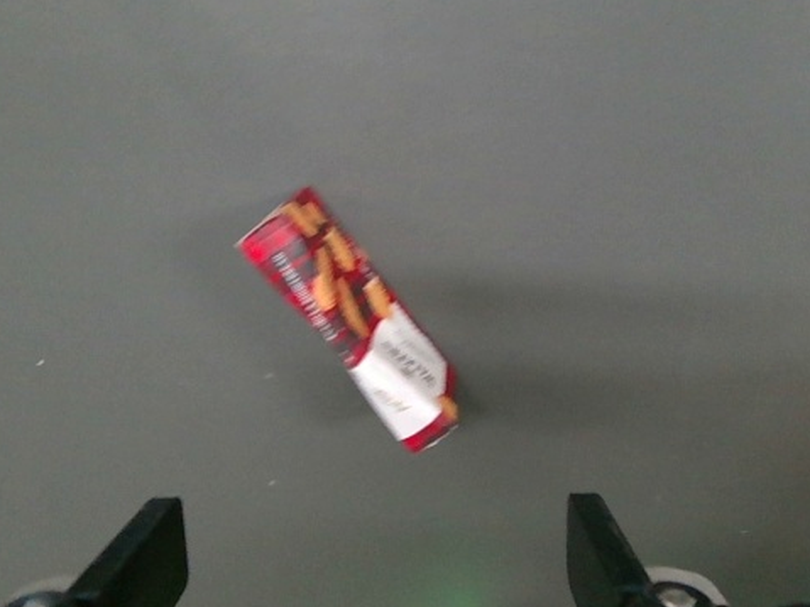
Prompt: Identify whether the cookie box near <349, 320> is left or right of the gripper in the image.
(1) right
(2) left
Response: (2) left

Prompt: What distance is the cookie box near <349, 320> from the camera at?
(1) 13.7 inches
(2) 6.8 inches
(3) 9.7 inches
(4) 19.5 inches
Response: (4) 19.5 inches

